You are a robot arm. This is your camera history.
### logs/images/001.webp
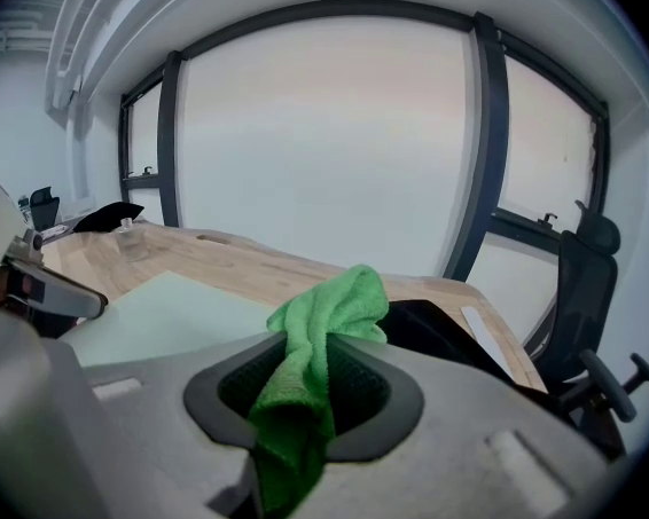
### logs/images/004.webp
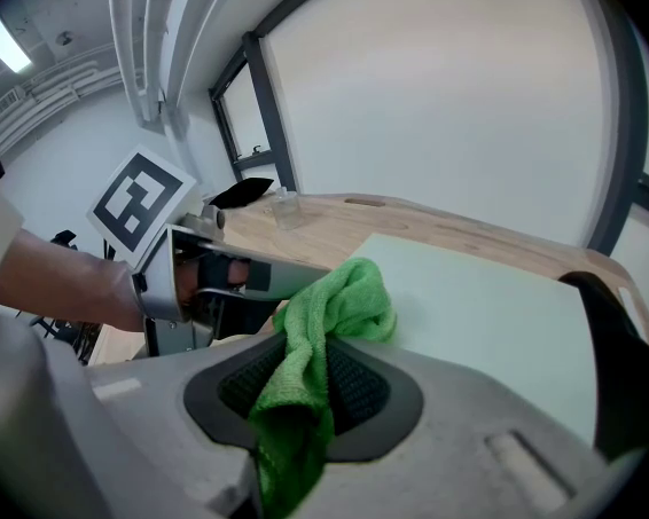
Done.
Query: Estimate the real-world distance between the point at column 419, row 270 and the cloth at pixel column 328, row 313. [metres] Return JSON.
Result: {"estimate_m": 0.099}
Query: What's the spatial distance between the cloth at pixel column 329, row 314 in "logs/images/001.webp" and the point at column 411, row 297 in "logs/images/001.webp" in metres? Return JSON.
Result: {"estimate_m": 0.252}
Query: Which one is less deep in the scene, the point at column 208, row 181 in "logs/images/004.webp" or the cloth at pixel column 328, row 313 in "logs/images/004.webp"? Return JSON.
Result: {"estimate": "cloth at pixel column 328, row 313 in \"logs/images/004.webp\""}
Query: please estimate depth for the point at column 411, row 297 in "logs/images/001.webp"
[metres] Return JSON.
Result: {"estimate_m": 0.299}
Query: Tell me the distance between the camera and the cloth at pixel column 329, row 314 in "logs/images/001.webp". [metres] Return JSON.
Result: {"estimate_m": 0.102}
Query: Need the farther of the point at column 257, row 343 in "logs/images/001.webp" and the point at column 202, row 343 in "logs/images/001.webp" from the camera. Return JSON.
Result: {"estimate": "point at column 202, row 343 in \"logs/images/001.webp\""}
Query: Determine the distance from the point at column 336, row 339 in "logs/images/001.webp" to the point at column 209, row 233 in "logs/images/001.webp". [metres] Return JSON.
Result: {"estimate_m": 0.520}
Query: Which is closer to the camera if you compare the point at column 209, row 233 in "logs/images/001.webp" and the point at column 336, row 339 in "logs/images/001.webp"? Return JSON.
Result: {"estimate": "point at column 336, row 339 in \"logs/images/001.webp\""}
